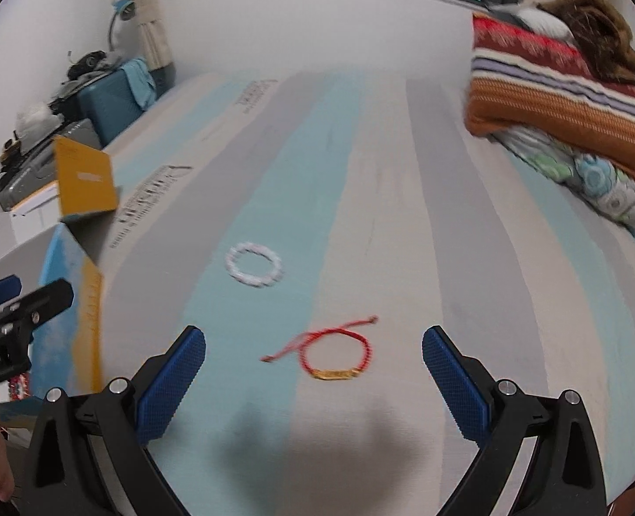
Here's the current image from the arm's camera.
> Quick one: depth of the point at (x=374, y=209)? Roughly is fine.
0.41 metres.
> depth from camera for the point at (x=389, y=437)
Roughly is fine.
0.20 metres.
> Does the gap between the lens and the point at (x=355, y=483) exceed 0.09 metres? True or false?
True.
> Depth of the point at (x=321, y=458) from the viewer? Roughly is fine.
0.19 metres.
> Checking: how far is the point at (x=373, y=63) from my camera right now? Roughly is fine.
0.85 metres.
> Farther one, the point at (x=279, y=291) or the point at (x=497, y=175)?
The point at (x=497, y=175).
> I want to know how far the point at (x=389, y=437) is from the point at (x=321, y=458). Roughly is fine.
0.06 metres.
